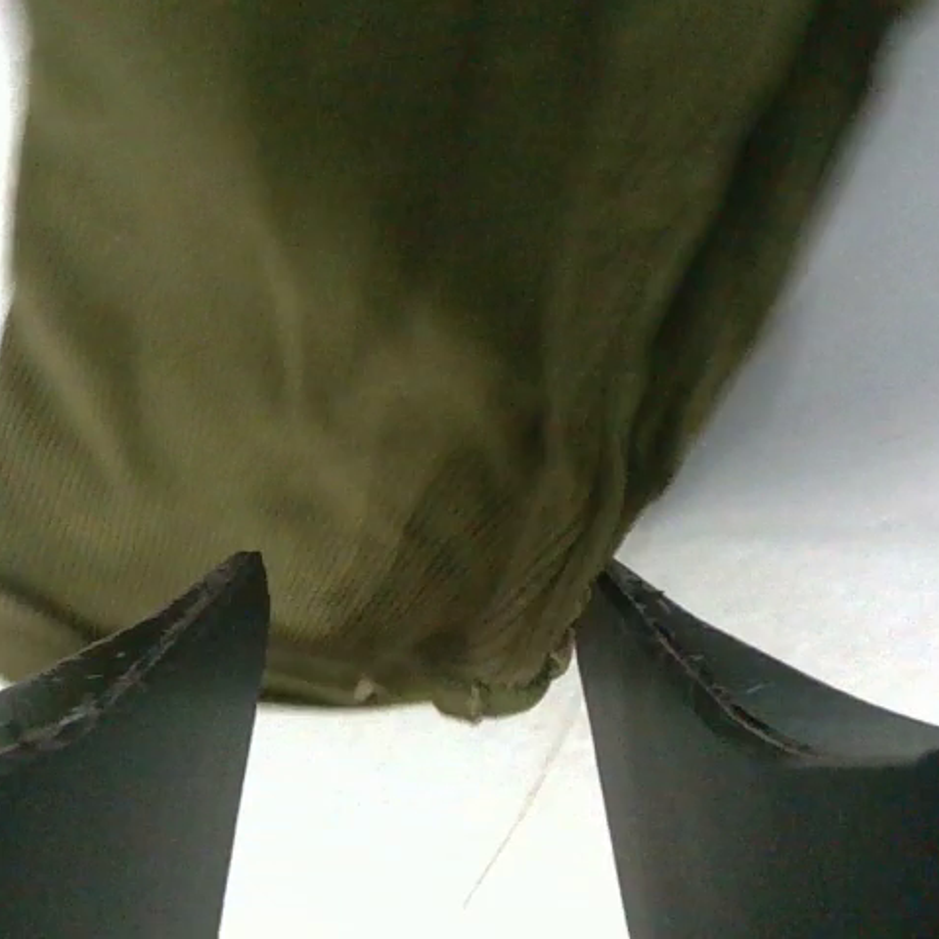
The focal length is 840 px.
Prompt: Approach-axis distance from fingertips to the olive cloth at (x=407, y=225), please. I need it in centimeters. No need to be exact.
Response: 4 centimeters.

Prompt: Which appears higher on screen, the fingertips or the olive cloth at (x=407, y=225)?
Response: The olive cloth at (x=407, y=225).

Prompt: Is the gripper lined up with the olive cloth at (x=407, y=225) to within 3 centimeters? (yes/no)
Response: No.

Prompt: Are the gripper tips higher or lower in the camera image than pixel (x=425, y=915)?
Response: Higher.

